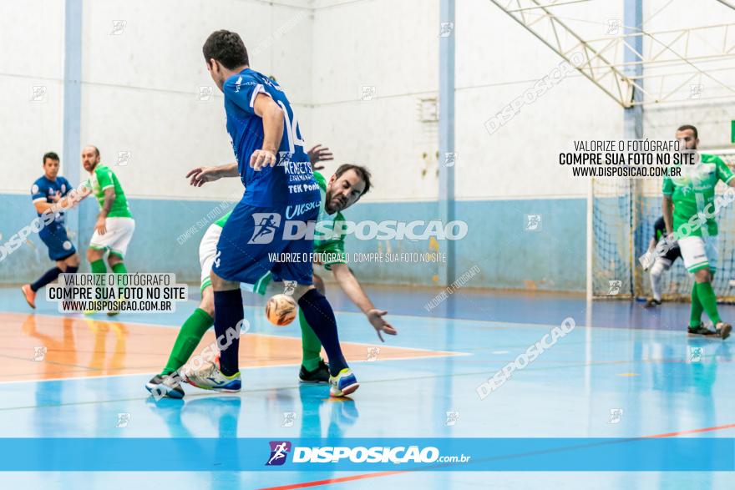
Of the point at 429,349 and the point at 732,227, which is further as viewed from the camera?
the point at 732,227

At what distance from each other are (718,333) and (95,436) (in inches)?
285

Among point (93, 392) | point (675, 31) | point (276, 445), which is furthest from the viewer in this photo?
point (675, 31)

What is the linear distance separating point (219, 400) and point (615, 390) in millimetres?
2600

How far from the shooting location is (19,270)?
2038cm

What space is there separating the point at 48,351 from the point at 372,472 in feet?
17.8

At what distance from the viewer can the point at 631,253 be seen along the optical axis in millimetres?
18719

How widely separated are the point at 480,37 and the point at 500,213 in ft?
12.7

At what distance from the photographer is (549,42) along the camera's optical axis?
20.0 m

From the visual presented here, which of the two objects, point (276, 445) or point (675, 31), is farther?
point (675, 31)

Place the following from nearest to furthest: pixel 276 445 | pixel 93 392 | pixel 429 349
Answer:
1. pixel 276 445
2. pixel 93 392
3. pixel 429 349

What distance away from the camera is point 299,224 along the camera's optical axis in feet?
19.5

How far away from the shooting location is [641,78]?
61.9 ft

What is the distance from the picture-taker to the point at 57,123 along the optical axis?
20.8 m

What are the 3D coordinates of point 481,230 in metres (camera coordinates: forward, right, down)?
(21.91, 2.50, -0.31)

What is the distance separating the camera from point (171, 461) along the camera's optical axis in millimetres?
4242

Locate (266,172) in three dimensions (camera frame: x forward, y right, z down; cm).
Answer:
(576, -59, -42)

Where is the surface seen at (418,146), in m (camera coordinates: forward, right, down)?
(23.17, 1.19, -2.29)

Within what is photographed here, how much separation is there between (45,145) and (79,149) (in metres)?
0.68

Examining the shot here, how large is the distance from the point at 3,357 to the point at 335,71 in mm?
17726

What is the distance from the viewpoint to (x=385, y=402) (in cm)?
602

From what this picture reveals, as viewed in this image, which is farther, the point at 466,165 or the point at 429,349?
the point at 466,165

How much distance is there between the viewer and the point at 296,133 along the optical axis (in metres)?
5.99
